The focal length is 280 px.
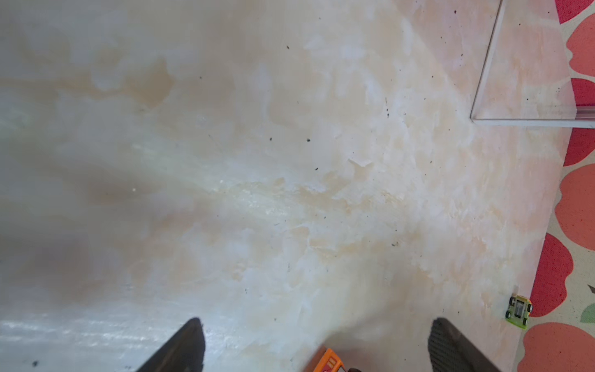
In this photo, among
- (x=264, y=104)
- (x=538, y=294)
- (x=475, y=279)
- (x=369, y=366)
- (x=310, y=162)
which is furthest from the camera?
(x=538, y=294)

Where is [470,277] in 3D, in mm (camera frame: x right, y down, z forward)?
(225, 111, 347)

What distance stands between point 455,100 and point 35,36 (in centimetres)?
30.3

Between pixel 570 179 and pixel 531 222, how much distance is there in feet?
0.822

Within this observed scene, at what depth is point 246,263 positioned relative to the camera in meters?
0.160

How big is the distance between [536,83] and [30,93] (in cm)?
57.0

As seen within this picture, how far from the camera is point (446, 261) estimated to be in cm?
30.2

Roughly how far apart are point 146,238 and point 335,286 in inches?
5.08

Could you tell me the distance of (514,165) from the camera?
389mm

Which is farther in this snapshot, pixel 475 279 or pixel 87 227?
pixel 475 279

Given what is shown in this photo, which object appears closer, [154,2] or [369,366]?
[154,2]

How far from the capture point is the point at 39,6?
9.9 centimetres

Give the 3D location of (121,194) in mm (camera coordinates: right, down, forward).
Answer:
(-72, 3, 122)

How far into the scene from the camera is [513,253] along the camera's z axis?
1.438 ft

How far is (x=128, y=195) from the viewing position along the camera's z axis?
0.403 feet

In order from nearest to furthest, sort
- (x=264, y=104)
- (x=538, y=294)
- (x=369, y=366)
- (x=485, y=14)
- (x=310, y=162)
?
(x=264, y=104) < (x=310, y=162) < (x=369, y=366) < (x=485, y=14) < (x=538, y=294)

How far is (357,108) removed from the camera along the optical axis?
190 mm

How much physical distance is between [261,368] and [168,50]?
0.562 feet

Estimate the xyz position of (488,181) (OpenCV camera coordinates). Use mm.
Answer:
(248, -5, 339)

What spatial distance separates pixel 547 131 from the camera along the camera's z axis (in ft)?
1.525

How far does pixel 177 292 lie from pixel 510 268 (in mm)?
515

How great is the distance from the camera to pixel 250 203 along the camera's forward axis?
0.155 m
